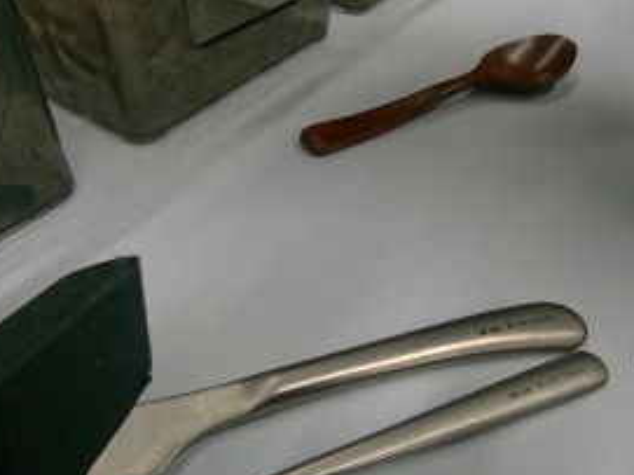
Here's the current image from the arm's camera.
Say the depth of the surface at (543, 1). Looks like 0.374 metres.
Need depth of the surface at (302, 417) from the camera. Roughly 0.147 metres.
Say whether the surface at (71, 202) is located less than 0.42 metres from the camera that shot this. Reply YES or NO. YES.
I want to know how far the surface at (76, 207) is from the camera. 0.201 metres, roughly.
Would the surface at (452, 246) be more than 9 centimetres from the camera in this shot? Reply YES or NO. YES.
